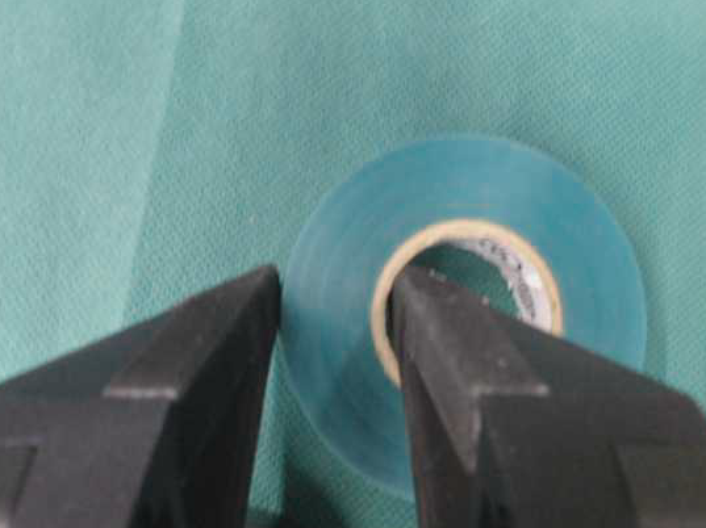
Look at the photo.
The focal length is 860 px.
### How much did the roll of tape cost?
The photo can't show what the roll of tape cost.

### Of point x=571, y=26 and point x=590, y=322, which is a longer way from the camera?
point x=571, y=26

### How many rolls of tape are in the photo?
One roll

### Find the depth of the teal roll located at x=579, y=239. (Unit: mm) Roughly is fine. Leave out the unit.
160

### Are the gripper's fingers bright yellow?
No, they're dark grey or black

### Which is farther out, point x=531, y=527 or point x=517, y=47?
point x=517, y=47

